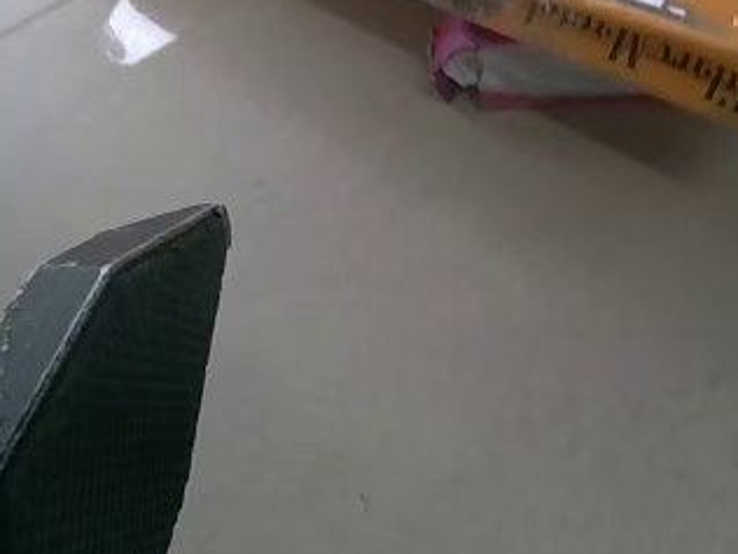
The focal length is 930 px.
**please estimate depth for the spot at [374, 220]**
23.0 centimeters.

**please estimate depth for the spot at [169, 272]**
8.5 centimeters.

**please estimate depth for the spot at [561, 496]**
18.6 centimeters.

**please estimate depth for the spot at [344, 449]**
19.6 centimeters.

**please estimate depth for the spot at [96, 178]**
25.1 centimeters.

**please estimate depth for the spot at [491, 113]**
24.6 centimeters.

